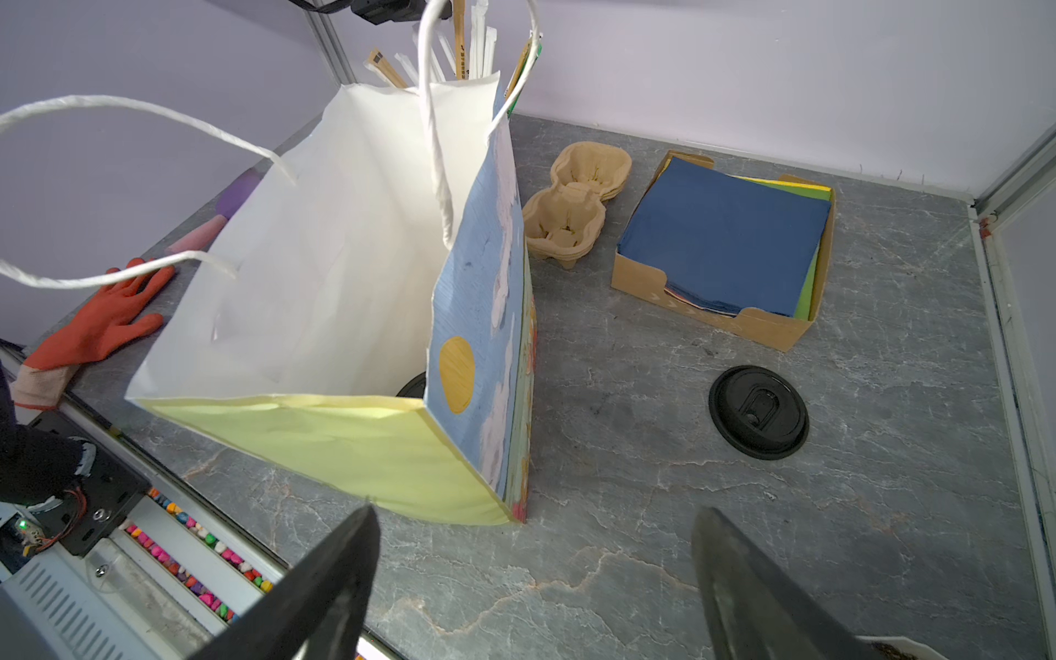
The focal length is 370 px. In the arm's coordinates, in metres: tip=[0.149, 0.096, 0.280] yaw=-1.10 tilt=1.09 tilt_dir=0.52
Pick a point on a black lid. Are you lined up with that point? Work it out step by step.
Black lid: at (757, 406)
Spot straight below the gripper: (560, 578)
Gap right in the picture ≈ 0.198 m
Gap up in the picture ≈ 0.129 m
Picture right, in the arm's axes = (cos(yaw), sin(yaw)) = (cos(-1.10), sin(-1.10)) = (0.454, -0.891)
Picture up, in the arm's axes = (-sin(yaw), cos(yaw)) = (0.891, 0.454)
Move = gap right × picture right + gap up × picture up = 0.198 × (0.454, -0.891) + 0.129 × (0.891, 0.454) = (0.205, -0.118) m
Target = tip + move = (0.149, 0.096) + (0.205, -0.118) = (0.354, -0.022) m
Distance to move = √(0.205² + (-0.118)²) = 0.237 m
Lined up (within 0.02 m)? 0.237 ≥ 0.02, so no
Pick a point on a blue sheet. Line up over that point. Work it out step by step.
Blue sheet: at (731, 235)
Spot straight below the gripper: (560, 578)
Gap right in the picture ≈ 0.221 m
Gap up in the picture ≈ 0.317 m
Picture right, in the arm's axes = (cos(yaw), sin(yaw)) = (cos(-1.10), sin(-1.10)) = (0.454, -0.891)
Picture up, in the arm's axes = (-sin(yaw), cos(yaw)) = (0.891, 0.454)
Move = gap right × picture right + gap up × picture up = 0.221 × (0.454, -0.891) + 0.317 × (0.891, 0.454) = (0.383, -0.053) m
Target = tip + move = (0.149, 0.096) + (0.383, -0.053) = (0.532, 0.043) m
Distance to move = √(0.383² + (-0.053)²) = 0.387 m
Lined up to begin with (within 0.02 m)? 0.387 ≥ 0.02, so no
